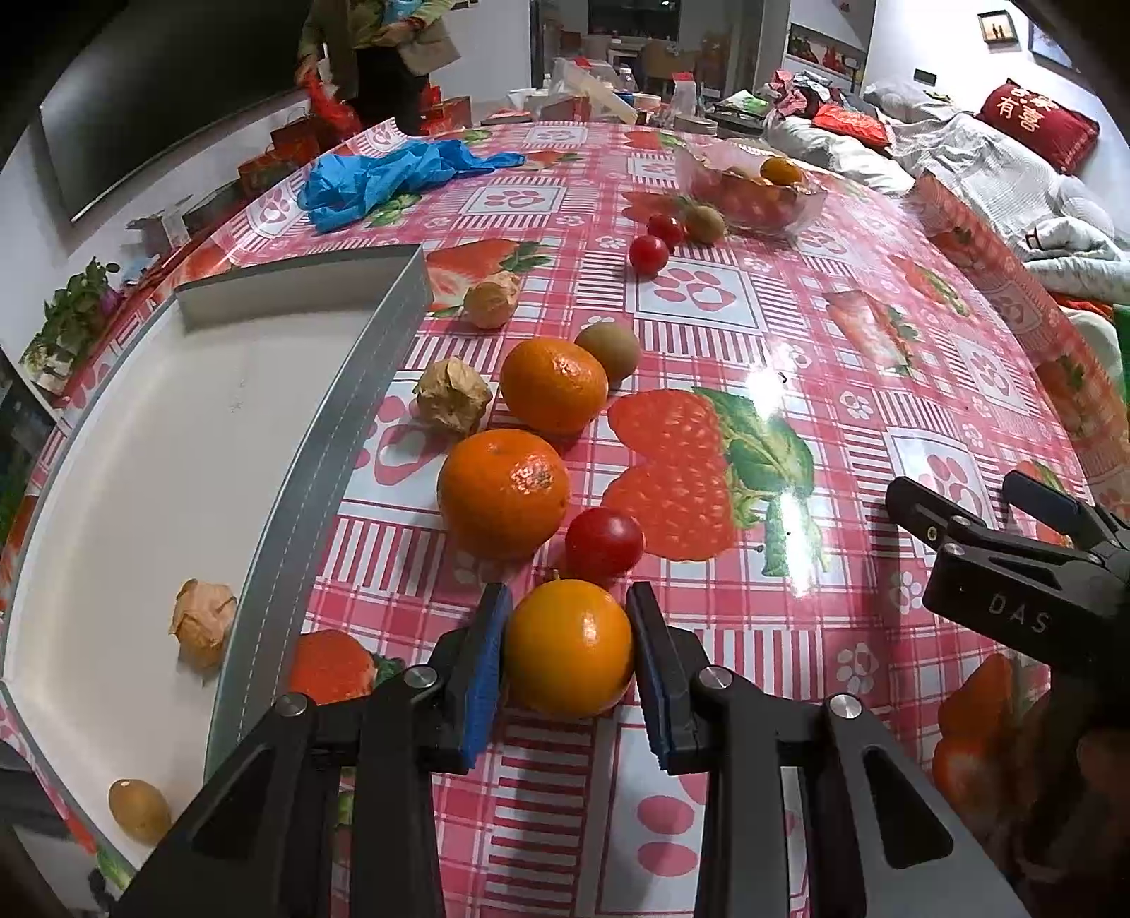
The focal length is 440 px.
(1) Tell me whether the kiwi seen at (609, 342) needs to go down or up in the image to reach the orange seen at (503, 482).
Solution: down
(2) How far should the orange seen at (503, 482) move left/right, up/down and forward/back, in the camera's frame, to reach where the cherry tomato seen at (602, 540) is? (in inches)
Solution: right by 1.1 inches, then down by 0.6 inches, then forward by 0.3 inches
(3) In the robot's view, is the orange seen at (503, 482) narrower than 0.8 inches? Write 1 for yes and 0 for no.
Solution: 0
